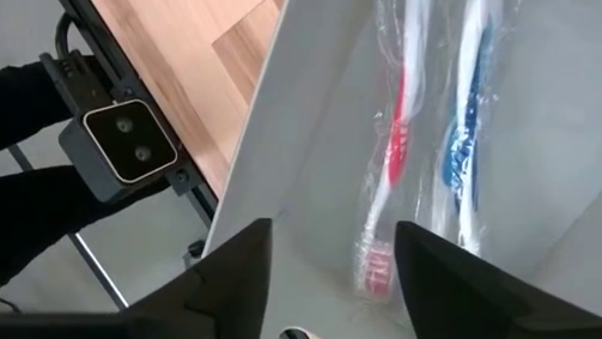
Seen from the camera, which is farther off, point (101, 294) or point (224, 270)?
Point (101, 294).
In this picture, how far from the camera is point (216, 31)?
Approx. 0.207 m.
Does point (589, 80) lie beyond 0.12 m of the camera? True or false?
True.
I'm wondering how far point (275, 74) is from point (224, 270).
Approx. 0.072 m.
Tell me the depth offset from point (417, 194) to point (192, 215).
Approx. 0.056 m.
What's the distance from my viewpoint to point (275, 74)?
Approx. 0.125 m.
